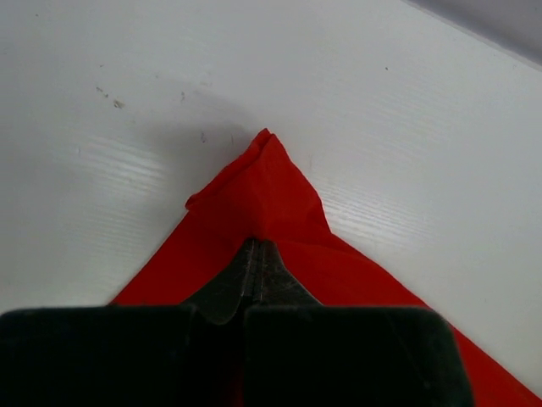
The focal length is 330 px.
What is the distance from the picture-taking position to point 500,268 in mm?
296

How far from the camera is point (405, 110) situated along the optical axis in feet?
0.817

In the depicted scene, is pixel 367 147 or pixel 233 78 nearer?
pixel 233 78

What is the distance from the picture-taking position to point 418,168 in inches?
10.19

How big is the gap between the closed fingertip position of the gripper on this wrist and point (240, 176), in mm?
66

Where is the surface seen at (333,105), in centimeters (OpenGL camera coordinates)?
(4.2, 7.2, -23.4)

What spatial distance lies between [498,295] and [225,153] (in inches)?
10.85

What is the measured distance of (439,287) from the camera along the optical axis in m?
0.280

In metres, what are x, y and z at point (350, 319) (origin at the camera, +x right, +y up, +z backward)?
(0.008, -0.011, -0.033)

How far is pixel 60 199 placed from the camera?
197mm

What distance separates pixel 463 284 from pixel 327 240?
0.142 metres

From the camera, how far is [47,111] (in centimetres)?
18.9

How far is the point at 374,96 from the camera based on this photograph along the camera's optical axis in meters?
0.241

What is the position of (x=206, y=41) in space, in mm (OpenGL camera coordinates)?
(-42, 104, -206)

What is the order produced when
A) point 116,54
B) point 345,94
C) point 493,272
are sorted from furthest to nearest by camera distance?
point 493,272 → point 345,94 → point 116,54

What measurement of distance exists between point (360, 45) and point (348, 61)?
0.048 ft

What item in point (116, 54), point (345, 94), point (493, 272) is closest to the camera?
point (116, 54)

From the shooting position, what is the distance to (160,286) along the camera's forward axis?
21.7 centimetres

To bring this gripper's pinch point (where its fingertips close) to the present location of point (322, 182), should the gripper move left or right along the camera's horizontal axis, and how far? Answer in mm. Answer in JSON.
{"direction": "right", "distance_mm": 41}

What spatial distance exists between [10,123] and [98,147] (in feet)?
0.152

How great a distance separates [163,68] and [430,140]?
7.92 inches

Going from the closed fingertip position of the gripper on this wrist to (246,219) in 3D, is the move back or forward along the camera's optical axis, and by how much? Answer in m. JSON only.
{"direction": "forward", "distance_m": 0.052}

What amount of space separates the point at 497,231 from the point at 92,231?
1.052 feet

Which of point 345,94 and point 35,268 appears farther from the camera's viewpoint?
point 345,94

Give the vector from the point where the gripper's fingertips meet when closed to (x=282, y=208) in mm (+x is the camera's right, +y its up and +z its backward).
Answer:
(12, 16, -71)

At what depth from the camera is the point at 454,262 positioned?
28.1 centimetres
